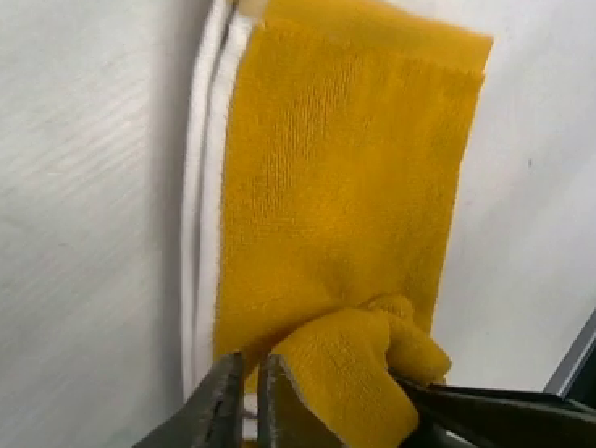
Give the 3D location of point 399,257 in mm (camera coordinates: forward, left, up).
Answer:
(246, -40, -13)

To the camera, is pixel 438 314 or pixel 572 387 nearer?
pixel 438 314

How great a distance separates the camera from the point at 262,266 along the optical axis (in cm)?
19.9

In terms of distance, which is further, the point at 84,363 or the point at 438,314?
the point at 438,314

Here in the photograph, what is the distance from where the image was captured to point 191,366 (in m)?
0.19

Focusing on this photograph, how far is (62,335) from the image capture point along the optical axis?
0.559 feet

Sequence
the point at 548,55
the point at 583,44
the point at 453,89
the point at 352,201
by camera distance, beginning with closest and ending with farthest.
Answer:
1. the point at 352,201
2. the point at 453,89
3. the point at 548,55
4. the point at 583,44

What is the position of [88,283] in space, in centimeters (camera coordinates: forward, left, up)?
(17.4, 5.8, -1.7)

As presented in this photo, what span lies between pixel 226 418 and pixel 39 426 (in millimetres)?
95

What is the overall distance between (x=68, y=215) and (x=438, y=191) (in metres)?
0.15

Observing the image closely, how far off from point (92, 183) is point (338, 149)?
3.18 inches

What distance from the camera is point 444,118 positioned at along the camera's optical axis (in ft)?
0.80

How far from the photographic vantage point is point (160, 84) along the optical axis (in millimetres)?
180

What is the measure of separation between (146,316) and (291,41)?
0.301 feet

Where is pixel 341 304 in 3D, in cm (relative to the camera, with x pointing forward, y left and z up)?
(22.6, -1.6, -2.9)

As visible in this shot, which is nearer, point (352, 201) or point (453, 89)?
point (352, 201)

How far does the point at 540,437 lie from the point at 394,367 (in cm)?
6.5

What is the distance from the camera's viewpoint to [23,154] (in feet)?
0.51

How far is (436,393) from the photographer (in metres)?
0.21

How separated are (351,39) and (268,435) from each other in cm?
14.0

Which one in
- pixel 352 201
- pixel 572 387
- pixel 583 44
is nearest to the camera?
pixel 352 201

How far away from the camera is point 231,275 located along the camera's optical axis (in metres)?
0.19

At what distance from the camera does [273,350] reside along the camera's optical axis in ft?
0.64
